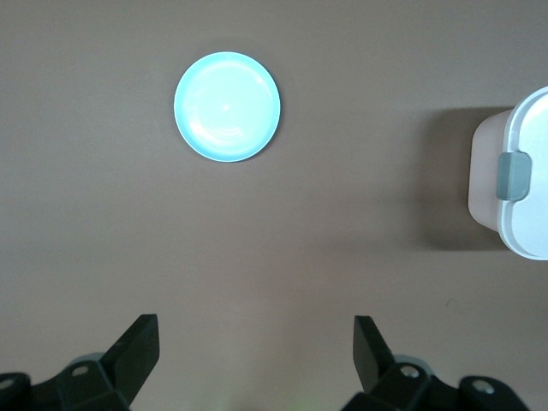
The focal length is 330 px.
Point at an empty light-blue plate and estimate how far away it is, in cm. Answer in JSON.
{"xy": [227, 107], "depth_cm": 58.5}
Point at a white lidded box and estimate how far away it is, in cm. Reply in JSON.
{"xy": [524, 183], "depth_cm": 44.0}
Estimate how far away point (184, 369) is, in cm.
67.2
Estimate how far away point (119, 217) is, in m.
0.628
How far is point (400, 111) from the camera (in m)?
0.583
